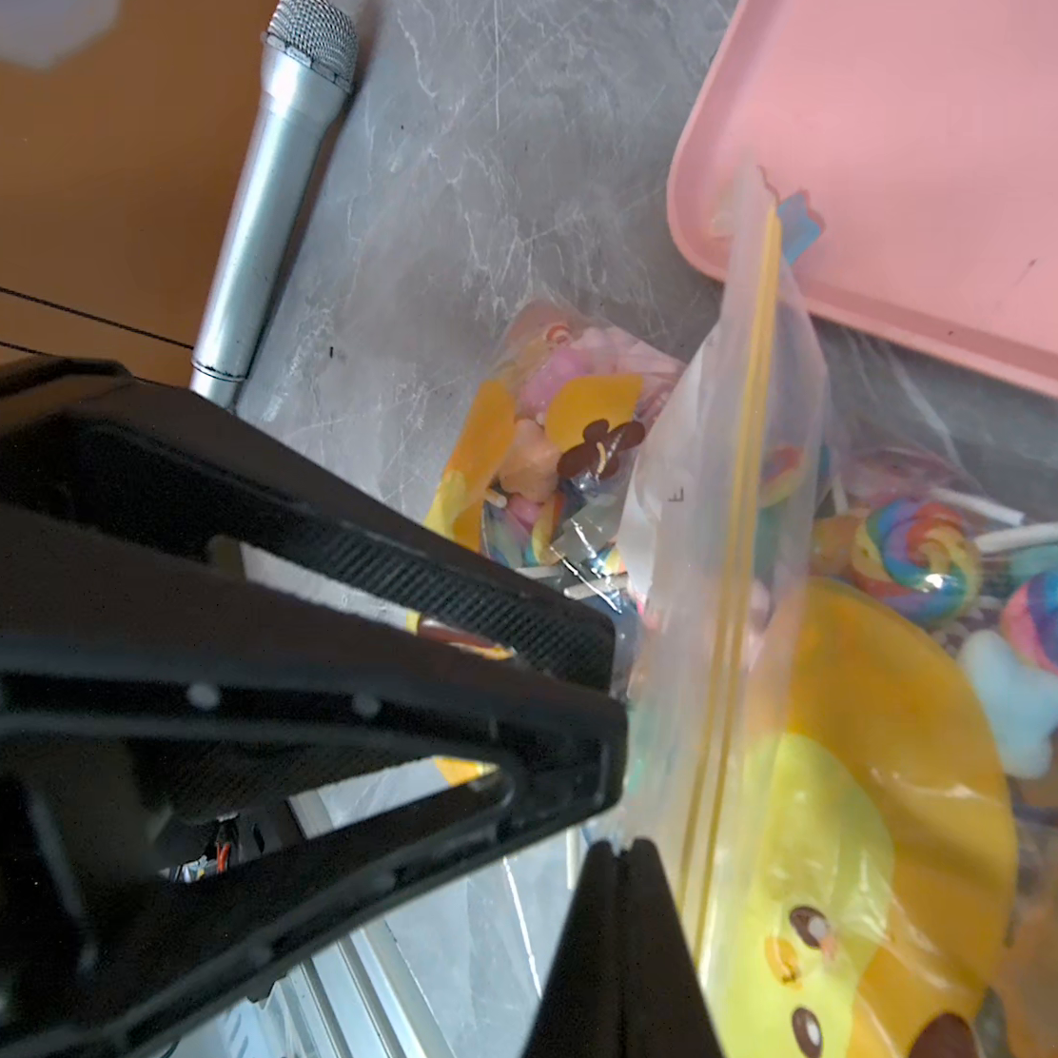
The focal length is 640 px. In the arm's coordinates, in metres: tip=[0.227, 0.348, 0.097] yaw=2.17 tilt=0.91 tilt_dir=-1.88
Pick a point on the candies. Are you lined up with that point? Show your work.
Candies: at (914, 546)
Spot straight below the gripper: (693, 848)
Gap right in the picture ~ 0.030 m
Gap up in the picture ~ 0.051 m
Picture right, in the arm's axes = (cos(yaw), sin(yaw)) = (cos(2.17), sin(2.17)) = (-0.564, 0.826)
Picture up, in the arm's axes = (-sin(yaw), cos(yaw)) = (-0.826, -0.564)
Move = gap right * picture right + gap up * picture up = 0.030 * (-0.564, 0.826) + 0.051 * (-0.826, -0.564) = (-0.059, -0.004) m
Goal = tip + move = (0.227, 0.348) + (-0.059, -0.004) = (0.168, 0.344) m
Distance to move = sqrt((-0.059)**2 + (-0.004)**2) = 0.059 m
Lined up (within 0.02 m)? 0.059 >= 0.02, so no
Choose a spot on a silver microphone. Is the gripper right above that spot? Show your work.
Silver microphone: at (277, 180)
Spot straight below the gripper: (693, 848)
Gap right in the picture ~ -0.302 m
Gap up in the picture ~ 0.284 m
Picture right, in the arm's axes = (cos(yaw), sin(yaw)) = (cos(2.17), sin(2.17)) = (-0.564, 0.826)
Picture up, in the arm's axes = (-sin(yaw), cos(yaw)) = (-0.826, -0.564)
Move = gap right * picture right + gap up * picture up = -0.302 * (-0.564, 0.826) + 0.284 * (-0.826, -0.564) = (-0.064, -0.410) m
Goal = tip + move = (0.227, 0.348) + (-0.064, -0.410) = (0.163, -0.062) m
Distance to move = sqrt((-0.064)**2 + (-0.410)**2) = 0.415 m
Lined up (within 0.02 m)? 0.415 >= 0.02, so no
